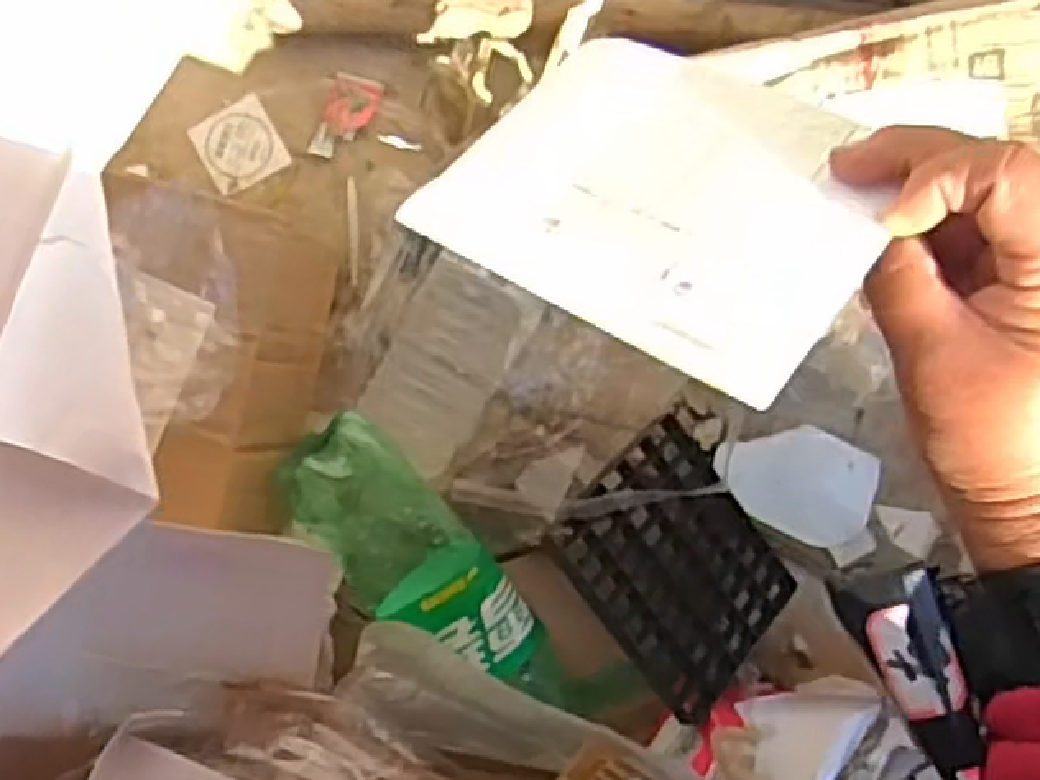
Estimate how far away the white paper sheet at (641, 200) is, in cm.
37.6
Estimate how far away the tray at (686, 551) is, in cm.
63.4
